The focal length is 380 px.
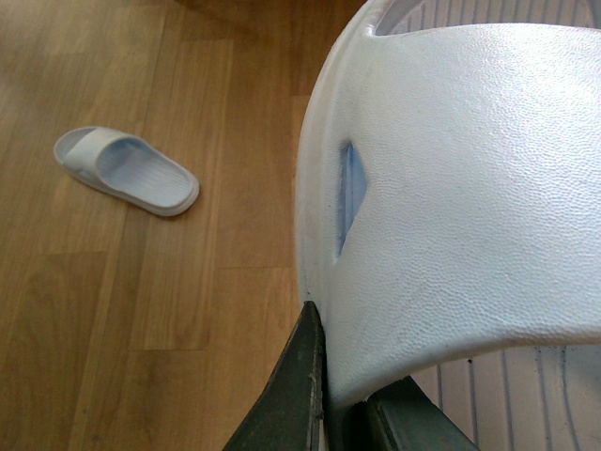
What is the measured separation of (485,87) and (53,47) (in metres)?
0.883

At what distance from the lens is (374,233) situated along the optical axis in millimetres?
69

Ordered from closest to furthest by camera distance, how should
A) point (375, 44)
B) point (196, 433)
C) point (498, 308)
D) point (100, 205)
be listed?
point (498, 308)
point (375, 44)
point (196, 433)
point (100, 205)

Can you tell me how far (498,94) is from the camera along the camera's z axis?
6.7 cm

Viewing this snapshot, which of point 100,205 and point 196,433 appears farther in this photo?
point 100,205

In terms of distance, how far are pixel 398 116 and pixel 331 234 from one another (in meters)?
0.029

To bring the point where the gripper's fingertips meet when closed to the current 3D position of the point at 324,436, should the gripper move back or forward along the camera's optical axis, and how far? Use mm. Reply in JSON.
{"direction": "back", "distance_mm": 28}

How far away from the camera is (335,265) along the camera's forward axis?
79 millimetres

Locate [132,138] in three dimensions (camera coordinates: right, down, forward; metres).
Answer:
(-0.255, -0.139, 0.565)

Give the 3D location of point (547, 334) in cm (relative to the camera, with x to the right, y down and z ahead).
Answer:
(3.5, 1.5, 5.3)

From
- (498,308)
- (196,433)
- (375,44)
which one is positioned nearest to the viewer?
(498,308)

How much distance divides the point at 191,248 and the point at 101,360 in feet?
0.631

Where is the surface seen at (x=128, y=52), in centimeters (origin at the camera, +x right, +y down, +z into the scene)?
(-32.1, -33.1, 69.0)

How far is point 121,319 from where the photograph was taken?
1.710 feet

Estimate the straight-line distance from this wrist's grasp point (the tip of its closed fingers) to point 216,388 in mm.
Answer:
436

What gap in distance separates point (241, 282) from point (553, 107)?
48.8 cm

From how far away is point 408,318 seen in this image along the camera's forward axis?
6.0 cm

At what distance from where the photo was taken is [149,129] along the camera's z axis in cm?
62.8

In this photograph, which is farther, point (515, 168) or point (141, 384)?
point (141, 384)

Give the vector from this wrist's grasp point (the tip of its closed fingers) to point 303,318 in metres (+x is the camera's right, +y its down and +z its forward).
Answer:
(-0.007, -0.002, -0.016)

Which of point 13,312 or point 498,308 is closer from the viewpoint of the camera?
point 498,308

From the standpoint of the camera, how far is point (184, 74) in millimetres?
667

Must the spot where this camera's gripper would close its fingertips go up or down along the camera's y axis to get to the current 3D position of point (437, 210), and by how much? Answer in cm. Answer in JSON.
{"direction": "up", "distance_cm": 2.6}

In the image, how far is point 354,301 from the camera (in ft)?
0.227

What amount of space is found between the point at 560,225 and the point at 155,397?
20.99 inches

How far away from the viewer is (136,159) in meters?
0.571
